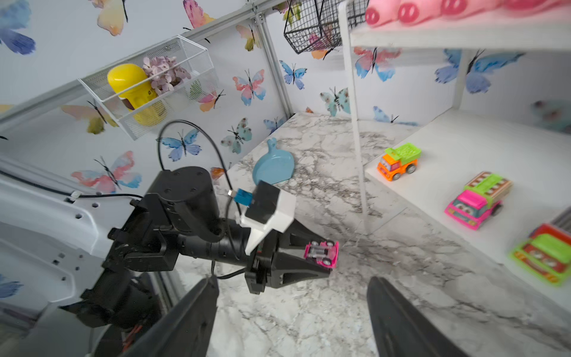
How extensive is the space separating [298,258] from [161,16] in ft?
2.386

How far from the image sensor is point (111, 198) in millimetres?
238

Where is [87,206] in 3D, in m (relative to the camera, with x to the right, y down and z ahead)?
(-0.217, 0.030, 0.216)

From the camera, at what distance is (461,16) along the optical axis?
125 mm

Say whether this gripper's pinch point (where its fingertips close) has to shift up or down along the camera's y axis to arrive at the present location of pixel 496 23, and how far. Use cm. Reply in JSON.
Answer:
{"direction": "up", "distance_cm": 12.9}

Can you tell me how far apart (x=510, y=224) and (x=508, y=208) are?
0.020 m

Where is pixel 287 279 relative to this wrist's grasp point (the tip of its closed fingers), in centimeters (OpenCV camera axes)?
(0.0, 6.9, 15.6)

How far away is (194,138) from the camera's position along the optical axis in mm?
720

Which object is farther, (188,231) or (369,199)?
(369,199)

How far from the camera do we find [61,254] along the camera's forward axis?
288 mm

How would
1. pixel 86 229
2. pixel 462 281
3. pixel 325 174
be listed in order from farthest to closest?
pixel 325 174 → pixel 462 281 → pixel 86 229

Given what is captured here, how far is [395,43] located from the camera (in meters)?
0.162

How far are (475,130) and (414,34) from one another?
0.236 meters

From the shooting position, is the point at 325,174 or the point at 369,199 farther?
the point at 325,174

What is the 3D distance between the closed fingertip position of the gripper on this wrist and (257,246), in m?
0.155

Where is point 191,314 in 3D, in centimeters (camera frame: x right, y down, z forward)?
(-3.8, 5.0, 7.9)

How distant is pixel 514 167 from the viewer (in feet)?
0.769

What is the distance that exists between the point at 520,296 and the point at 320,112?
0.702m

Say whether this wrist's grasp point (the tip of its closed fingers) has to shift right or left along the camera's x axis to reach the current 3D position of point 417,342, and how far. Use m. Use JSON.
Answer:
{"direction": "right", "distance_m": 0.042}

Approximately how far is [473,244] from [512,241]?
0.100ft

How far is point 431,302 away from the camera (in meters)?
0.301

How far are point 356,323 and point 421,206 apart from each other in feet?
0.666

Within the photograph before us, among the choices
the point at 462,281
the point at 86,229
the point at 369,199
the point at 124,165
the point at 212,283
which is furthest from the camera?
the point at 124,165

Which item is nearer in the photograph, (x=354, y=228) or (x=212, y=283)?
(x=212, y=283)

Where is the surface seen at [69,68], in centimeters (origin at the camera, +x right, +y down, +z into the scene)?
(-53.2, -24.8, 48.7)

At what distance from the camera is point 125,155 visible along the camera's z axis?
1.971ft

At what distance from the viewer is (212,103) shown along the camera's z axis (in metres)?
0.729
